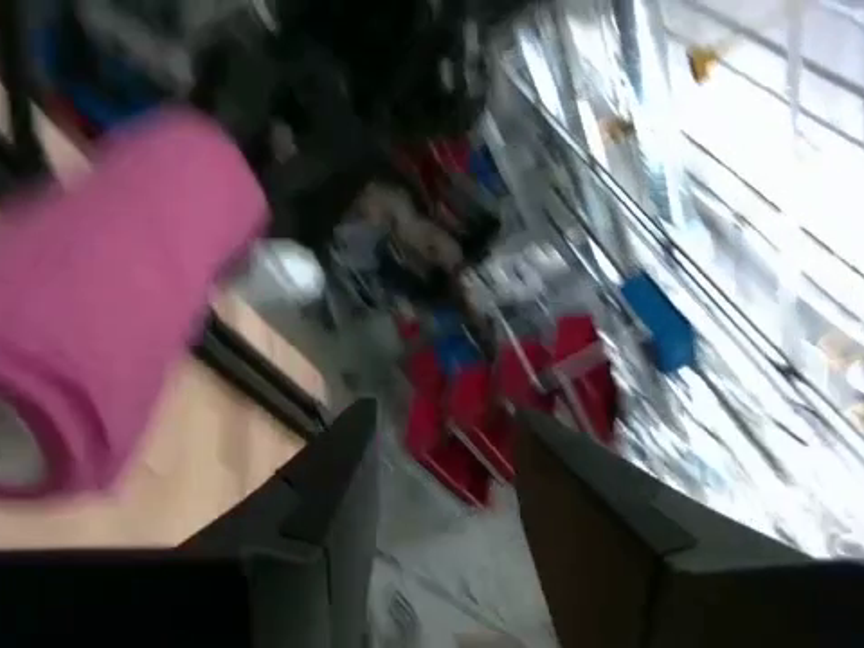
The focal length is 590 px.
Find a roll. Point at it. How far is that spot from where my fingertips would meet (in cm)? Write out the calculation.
Where the fingertips would meet: at (450, 427), depth ≈ 10.9 cm
Roll: at (0, 378), depth ≈ 8.2 cm
Forward = object depth - fingertip depth = 8.2 - 10.9 = -2.7 cm
Right of the fingertips ≈ -6.6 cm
Down from the fingertips ≈ -1.1 cm
Total distance = √(forward² + right² + down²) = √((-2.7)² + (-6.6)² + (-1.1)²) = 7.2 cm
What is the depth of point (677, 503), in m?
0.069
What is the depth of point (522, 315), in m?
3.442
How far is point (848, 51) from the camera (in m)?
2.659
